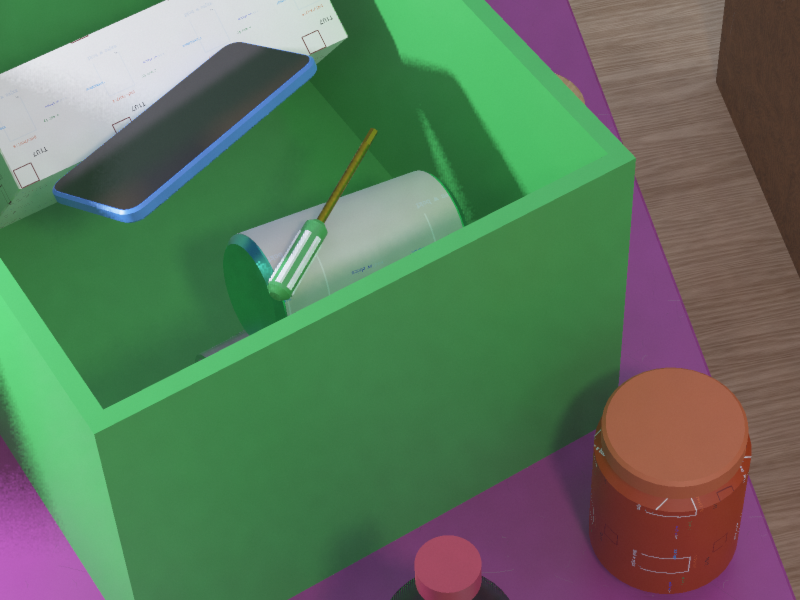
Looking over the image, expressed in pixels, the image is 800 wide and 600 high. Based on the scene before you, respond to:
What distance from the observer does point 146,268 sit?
4.371 feet

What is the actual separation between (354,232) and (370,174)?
21.1 cm

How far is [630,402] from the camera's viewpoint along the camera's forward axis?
3.715 feet

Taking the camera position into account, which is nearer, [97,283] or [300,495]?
[300,495]

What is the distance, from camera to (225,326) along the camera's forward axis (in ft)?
4.27

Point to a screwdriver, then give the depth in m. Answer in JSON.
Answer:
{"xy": [311, 236], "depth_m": 1.143}

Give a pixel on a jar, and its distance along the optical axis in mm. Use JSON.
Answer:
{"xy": [669, 480], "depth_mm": 1102}

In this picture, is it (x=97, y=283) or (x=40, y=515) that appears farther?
(x=97, y=283)

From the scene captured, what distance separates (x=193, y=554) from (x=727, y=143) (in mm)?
1362

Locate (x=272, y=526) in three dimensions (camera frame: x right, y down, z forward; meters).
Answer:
(-0.065, 0.116, 1.129)

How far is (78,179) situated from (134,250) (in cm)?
18.9

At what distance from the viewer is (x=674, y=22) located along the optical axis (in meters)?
2.47

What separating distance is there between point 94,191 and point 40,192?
126mm

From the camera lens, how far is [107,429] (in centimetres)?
99.4

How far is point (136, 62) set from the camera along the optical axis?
3.988 ft

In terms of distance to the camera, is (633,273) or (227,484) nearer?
(227,484)

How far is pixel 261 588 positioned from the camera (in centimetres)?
116.5

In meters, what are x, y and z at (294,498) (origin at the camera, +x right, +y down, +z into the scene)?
(-0.054, 0.101, 1.122)

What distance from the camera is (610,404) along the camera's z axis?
1.13m
